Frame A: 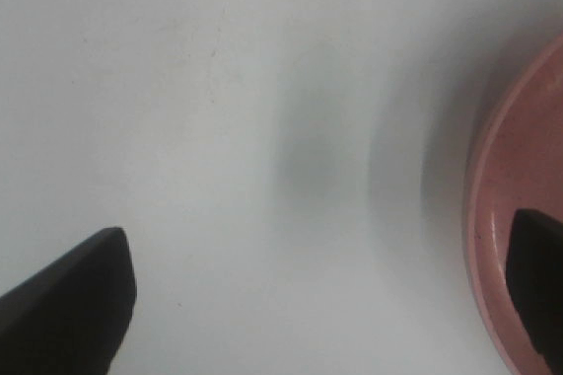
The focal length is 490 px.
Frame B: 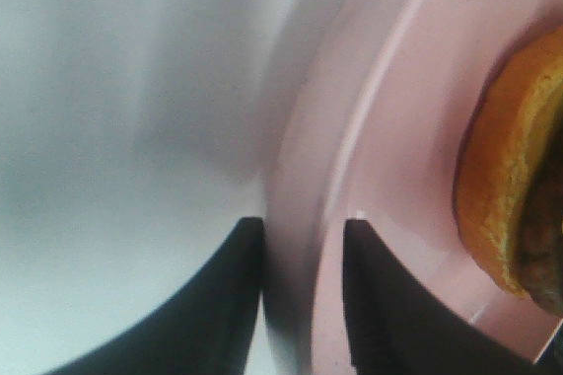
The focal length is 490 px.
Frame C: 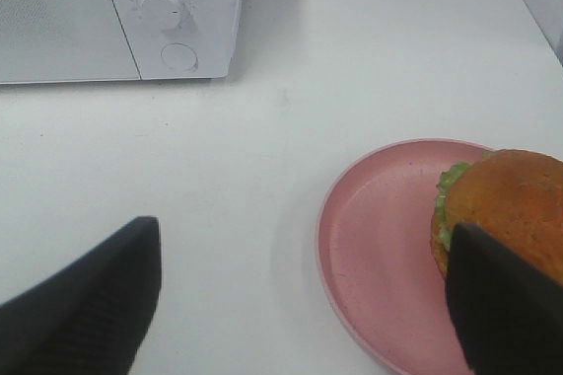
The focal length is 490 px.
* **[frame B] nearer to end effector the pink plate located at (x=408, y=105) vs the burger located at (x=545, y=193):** the pink plate
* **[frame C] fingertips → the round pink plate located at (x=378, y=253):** 28 cm
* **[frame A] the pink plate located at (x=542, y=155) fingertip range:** 15 cm
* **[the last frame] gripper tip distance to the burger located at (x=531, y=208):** 23 cm
